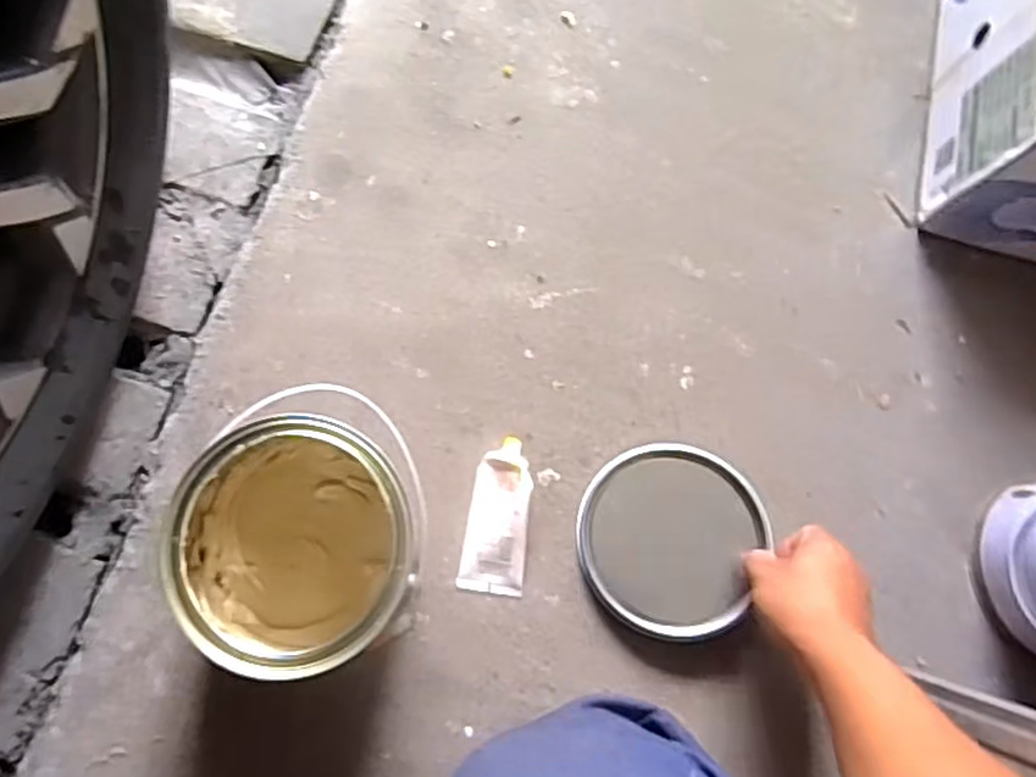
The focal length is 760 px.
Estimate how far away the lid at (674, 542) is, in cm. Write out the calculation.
Edges: (674, 443), (674, 642)
Real size ~ 16.0 cm
Size in the image = 642 - 443 = 199 px
Distance from the camera = focal length * real size / size in the image = 760 * 16.0 / 199 = 61.1 cm
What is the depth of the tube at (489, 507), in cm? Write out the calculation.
Edges: (509, 436), (488, 594)
Real size ~ 12.9 cm
Size in the image = sqrt((509 - 488)**2 + (594 - 436)**2) = 159 px
Distance from the camera = focal length * real size / size in the image = 760 * 12.9 / 159 = 61.7 cm
